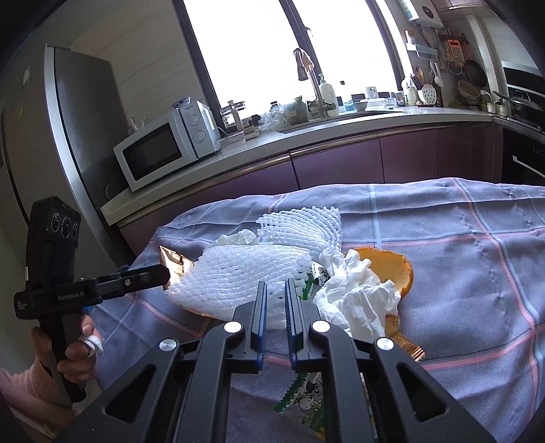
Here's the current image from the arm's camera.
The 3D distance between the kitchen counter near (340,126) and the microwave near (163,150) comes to 696 millimeters.
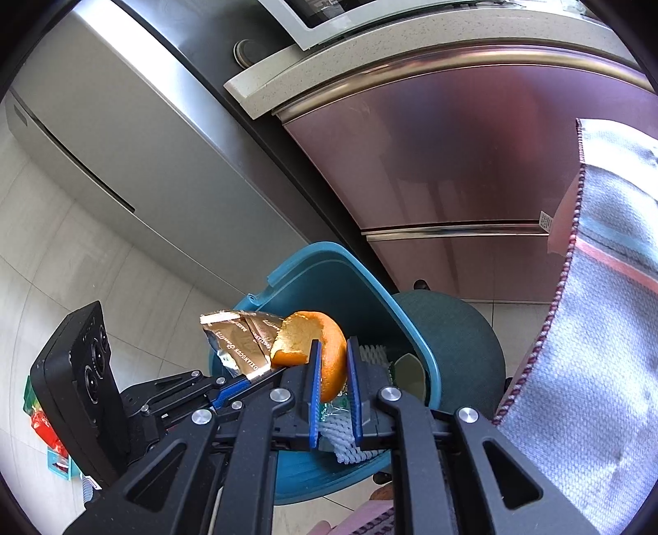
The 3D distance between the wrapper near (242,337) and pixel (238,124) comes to 371 millimeters.
